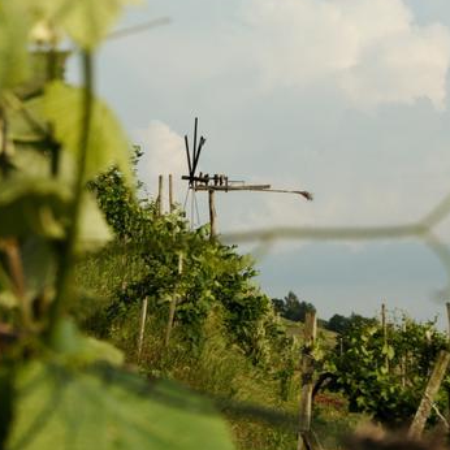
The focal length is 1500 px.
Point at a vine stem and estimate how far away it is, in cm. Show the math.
Position in the image: (77, 197)
Edge pixels: (51, 342), (90, 51)
Size in the image = sqrt((90 - 51)^2 + (342 - 51)^2) = 294 px
Physical size ≈ 15.8 cm
Distance from the camera = focal length * physical size / size in the image = 1500 * 15.8 / 294 = 80.6 cm
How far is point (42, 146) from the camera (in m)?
0.91
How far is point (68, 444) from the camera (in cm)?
80.1
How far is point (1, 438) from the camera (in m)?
0.81
